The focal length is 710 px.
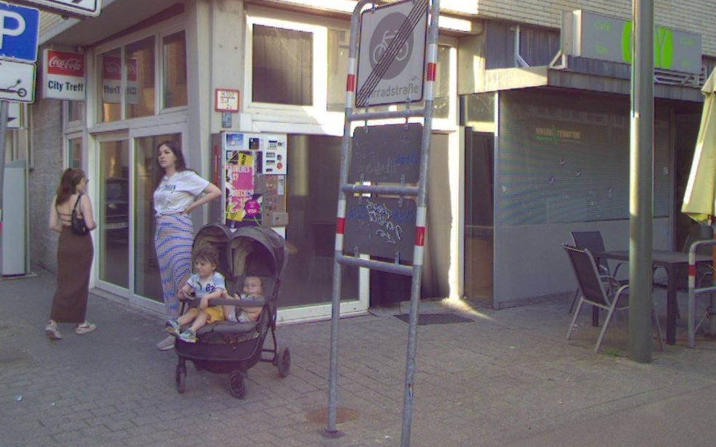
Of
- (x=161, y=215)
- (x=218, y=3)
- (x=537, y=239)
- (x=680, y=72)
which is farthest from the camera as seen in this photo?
(x=680, y=72)

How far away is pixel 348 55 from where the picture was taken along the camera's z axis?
4367 millimetres

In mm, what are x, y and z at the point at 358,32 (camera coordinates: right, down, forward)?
(-3, -1119, 4293)

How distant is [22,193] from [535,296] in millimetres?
8739

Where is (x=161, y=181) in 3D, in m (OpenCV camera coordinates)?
(-1.70, -0.35, 6.03)

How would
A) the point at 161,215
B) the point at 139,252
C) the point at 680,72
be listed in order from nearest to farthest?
the point at 161,215 → the point at 139,252 → the point at 680,72

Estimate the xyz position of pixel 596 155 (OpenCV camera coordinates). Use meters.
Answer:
(3.12, -0.88, 9.67)

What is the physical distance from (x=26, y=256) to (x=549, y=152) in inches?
341

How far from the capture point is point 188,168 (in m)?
6.31

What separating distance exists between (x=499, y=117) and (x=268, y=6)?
3.04m

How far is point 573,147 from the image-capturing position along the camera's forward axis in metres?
9.34

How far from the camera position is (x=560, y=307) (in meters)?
8.37

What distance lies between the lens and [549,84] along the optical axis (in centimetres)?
805

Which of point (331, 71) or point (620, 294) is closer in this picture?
point (331, 71)

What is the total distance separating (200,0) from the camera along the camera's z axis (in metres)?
6.40

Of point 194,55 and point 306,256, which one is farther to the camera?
point 194,55

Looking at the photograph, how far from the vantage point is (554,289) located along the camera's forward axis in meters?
9.12

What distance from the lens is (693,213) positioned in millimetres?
7182

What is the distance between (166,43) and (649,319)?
19.1 ft

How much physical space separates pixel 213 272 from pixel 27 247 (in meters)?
7.58

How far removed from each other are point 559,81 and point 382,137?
14.1 ft

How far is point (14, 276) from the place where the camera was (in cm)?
1003
